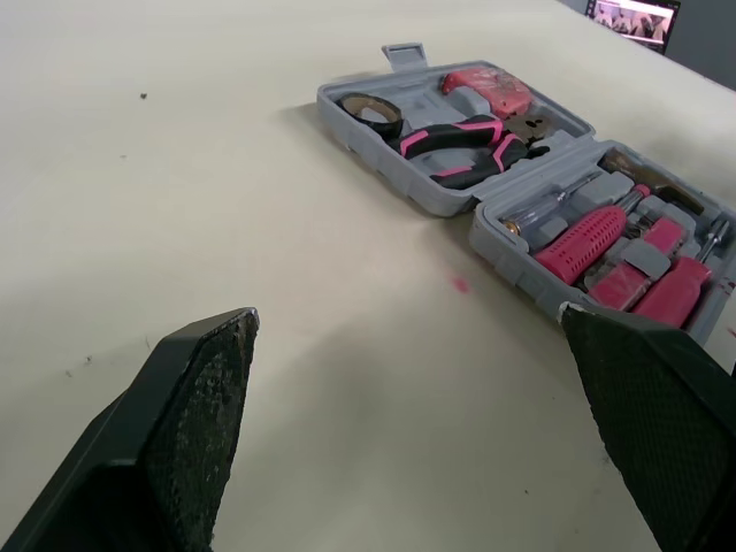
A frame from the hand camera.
The range from the camera to pixel (397, 326) is 19.3 centimetres.
Relative to the camera, pixel (478, 309) sits at a depth of 21.2 centimetres.
Checking pixel (193, 337) against pixel (505, 100), the farther from the camera turns out to be pixel (505, 100).
Pixel (401, 75) sits 32.4 centimetres from the camera.
From the lens, pixel (654, 168) is about 32.3 centimetres away.
